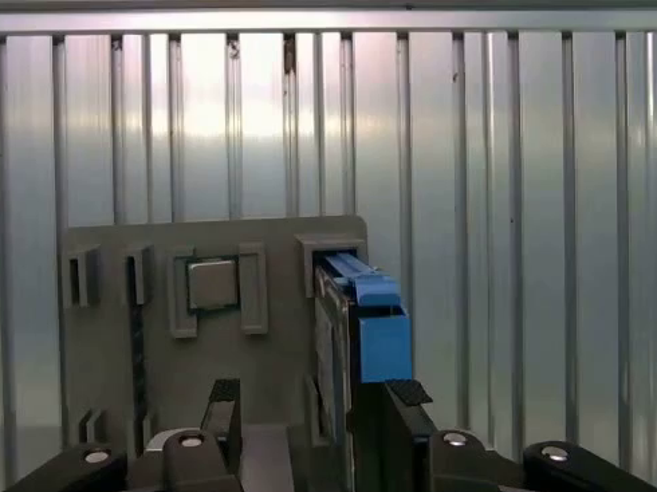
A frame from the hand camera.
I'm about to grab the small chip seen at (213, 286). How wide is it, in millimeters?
32 mm
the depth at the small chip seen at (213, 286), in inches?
13.9 in
